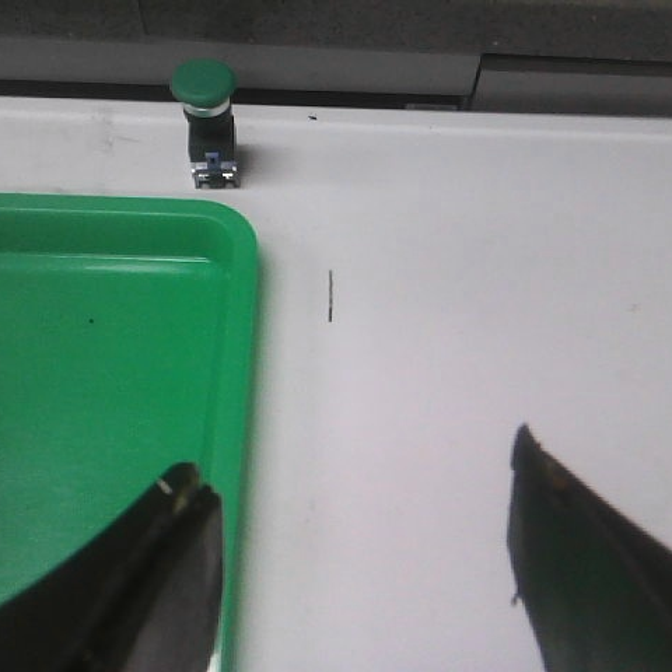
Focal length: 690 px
> Do you know how wide the green button is? Round it.
0.04 meters
